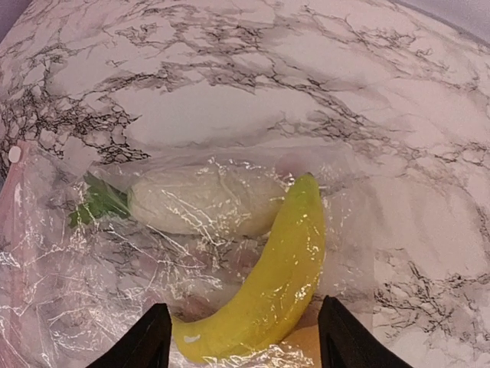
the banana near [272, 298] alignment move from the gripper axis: right by 1.7 cm, down by 3.4 cm
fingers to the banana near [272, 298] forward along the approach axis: 3.4 cm
